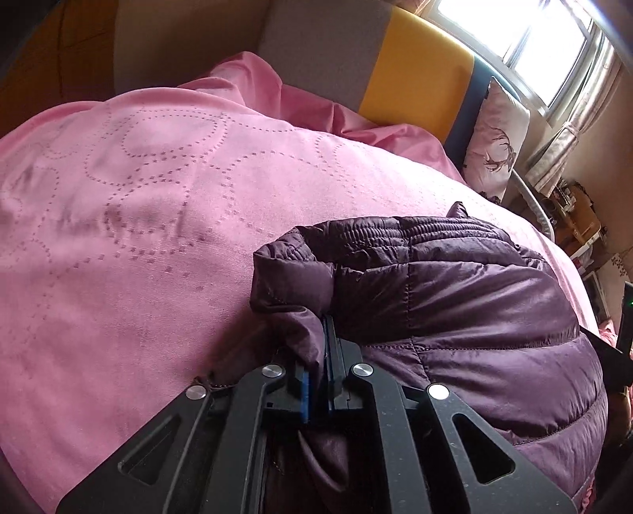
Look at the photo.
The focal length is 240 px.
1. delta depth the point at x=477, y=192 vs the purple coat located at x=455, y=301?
About 27.2 inches.
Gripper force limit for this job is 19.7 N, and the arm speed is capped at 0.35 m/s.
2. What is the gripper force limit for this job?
19.7 N
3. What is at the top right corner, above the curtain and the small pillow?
It is a window with bright light coming through it.
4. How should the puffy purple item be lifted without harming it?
Grip a thick fold of the fabric firmly but gently, and lift slowly so the thin shell doesn't snag or tear.
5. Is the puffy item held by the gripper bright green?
No, it is dark purple.
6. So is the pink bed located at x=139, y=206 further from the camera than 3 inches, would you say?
Yes.
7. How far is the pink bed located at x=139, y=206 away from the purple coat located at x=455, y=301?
About 8.2 inches.
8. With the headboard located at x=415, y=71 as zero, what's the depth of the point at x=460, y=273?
About -18.4 inches.
